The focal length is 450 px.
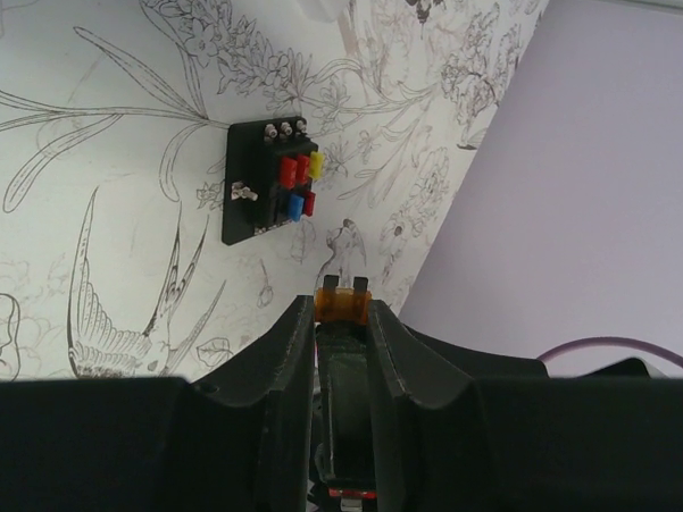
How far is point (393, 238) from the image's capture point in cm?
57.8

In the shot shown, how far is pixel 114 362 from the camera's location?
28.0 centimetres

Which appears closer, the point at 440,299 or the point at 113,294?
the point at 113,294

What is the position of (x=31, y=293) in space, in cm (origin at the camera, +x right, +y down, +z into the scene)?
(-15.1, 1.8, 21.6)

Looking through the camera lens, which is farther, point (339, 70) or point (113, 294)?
point (339, 70)

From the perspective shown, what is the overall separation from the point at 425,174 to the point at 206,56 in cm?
37.9

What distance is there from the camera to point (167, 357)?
31.8cm

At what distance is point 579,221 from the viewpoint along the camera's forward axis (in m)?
0.669

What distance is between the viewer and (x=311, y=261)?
429 millimetres

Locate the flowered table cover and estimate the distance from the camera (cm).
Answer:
[96,149], 21.1 cm

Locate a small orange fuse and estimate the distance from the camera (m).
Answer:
(343,303), 0.148 m

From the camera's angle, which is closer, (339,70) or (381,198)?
(339,70)

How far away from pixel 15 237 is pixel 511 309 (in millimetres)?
660

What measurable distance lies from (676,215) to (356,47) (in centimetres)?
55.2

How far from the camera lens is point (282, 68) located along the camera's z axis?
28.7 cm

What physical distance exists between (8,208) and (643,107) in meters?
0.765

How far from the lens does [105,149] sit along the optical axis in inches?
8.48

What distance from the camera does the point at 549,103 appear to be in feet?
2.267

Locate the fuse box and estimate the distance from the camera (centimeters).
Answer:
(272, 183), 29.4 centimeters

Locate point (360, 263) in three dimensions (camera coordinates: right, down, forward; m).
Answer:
(0.023, 0.009, 0.527)
